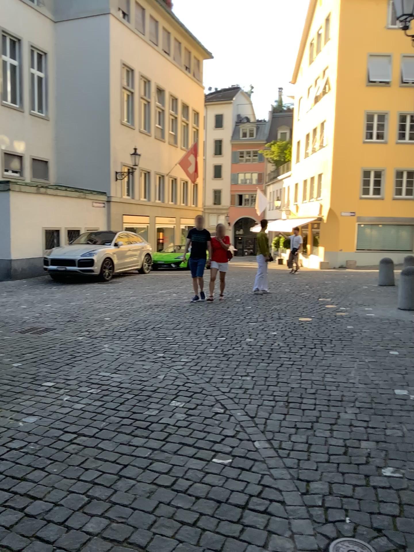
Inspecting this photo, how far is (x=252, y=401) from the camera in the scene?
3521mm

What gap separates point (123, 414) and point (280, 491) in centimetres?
133

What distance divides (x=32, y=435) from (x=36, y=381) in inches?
44.0

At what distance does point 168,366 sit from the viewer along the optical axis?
441 cm

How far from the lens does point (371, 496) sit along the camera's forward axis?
2234 mm

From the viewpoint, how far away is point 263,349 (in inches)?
196

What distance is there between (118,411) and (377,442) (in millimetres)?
1731

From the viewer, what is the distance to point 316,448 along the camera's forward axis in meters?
2.74

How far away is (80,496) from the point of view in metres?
2.19

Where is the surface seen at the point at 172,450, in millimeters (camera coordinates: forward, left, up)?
(2682, 197, -1060)

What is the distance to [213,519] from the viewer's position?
6.74 ft

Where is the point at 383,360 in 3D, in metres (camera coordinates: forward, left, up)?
(4.45, -1.73, -0.88)

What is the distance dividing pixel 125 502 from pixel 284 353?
2.92m

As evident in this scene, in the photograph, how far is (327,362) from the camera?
4.45 m

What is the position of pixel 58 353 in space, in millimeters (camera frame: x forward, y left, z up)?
(4805, 1554, -879)

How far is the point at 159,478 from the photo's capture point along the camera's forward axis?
2361 mm
